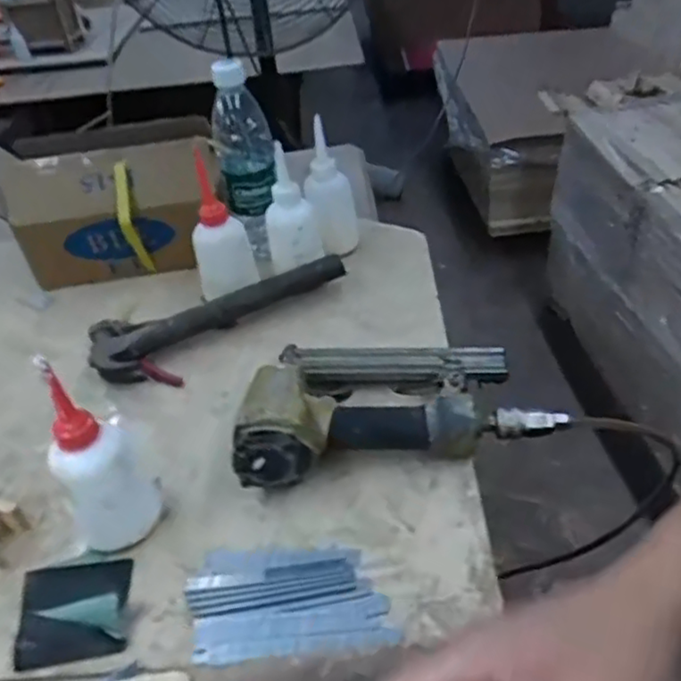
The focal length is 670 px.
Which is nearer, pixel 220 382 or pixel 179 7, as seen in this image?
pixel 220 382

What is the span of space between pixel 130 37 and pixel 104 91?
0.177m

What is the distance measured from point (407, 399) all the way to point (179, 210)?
0.374 meters

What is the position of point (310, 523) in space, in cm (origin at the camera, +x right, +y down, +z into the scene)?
(-2.3, 14.1, 51.7)

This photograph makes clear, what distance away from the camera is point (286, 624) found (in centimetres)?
45.4

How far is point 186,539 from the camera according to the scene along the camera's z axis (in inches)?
20.45

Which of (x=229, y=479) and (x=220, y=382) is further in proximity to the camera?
(x=220, y=382)

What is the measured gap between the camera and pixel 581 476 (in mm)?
1228

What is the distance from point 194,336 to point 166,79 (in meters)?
1.045

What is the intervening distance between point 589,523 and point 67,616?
3.301 feet

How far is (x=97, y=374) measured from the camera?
652mm

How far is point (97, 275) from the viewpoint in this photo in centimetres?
81.4

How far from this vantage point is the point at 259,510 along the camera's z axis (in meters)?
0.530

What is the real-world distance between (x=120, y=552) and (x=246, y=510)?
0.098 metres

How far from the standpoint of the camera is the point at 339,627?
450 millimetres

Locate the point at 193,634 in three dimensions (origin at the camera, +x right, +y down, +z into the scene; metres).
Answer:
(-0.099, 0.199, 0.457)

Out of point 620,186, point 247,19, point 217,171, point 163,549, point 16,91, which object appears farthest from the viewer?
point 16,91

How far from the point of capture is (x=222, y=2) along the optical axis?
4.492ft

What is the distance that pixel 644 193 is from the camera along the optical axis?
1.164 m

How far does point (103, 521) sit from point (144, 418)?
0.440ft

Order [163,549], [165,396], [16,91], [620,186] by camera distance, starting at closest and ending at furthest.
[163,549] → [165,396] → [620,186] → [16,91]

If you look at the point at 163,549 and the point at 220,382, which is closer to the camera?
the point at 163,549

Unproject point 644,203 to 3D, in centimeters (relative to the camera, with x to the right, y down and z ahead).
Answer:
(53.6, -24.0, 115.9)
